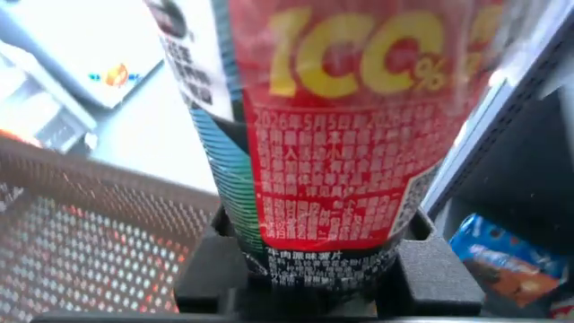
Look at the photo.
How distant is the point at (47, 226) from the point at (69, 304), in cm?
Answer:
Approx. 10.7 centimeters
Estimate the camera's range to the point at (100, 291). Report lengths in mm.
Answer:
Approx. 308 millimeters
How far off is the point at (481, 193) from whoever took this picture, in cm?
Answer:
Approx. 60.3 centimeters
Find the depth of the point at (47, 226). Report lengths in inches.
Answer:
Approx. 13.9 inches
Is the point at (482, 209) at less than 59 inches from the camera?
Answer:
Yep
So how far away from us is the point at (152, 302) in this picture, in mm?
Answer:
Approx. 298 millimeters
